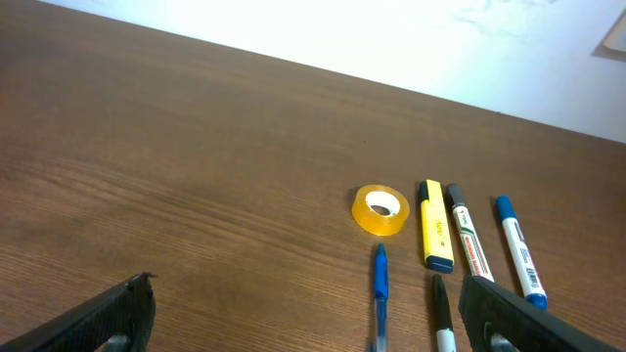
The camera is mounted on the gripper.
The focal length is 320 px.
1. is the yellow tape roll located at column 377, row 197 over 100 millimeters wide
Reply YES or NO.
NO.
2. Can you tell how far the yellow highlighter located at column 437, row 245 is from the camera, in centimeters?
29.5
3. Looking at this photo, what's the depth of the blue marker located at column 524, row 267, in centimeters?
29.1
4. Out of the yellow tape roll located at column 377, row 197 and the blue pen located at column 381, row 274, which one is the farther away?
yellow tape roll
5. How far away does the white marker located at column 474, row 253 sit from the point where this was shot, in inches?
11.7
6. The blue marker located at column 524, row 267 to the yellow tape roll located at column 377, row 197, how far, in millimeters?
149
